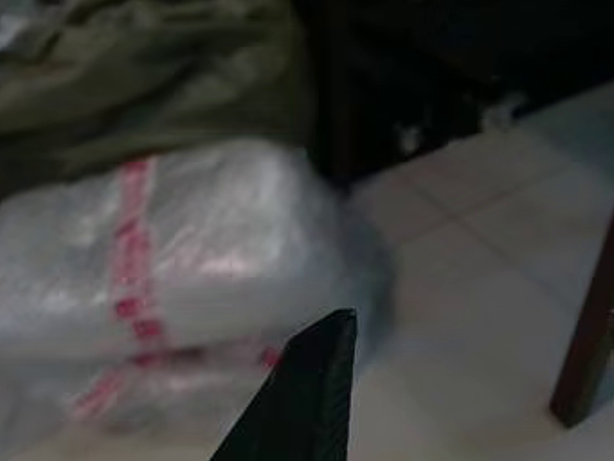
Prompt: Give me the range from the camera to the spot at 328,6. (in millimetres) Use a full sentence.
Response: The z-distance from the camera to the spot at 328,6 is 1104mm.

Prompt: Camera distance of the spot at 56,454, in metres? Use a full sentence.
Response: The spot at 56,454 lies at roughly 1.059m from the camera.

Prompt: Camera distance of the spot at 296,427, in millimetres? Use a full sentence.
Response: The range from the camera to the spot at 296,427 is 80mm.

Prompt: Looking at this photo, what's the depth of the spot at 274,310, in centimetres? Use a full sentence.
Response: In camera coordinates, the spot at 274,310 has a depth of 89.9cm.

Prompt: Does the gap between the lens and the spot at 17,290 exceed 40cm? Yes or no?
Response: Yes.

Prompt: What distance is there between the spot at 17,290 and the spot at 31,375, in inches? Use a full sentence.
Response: The estimated distance from the spot at 31,375 to the spot at 17,290 is 4.5in.

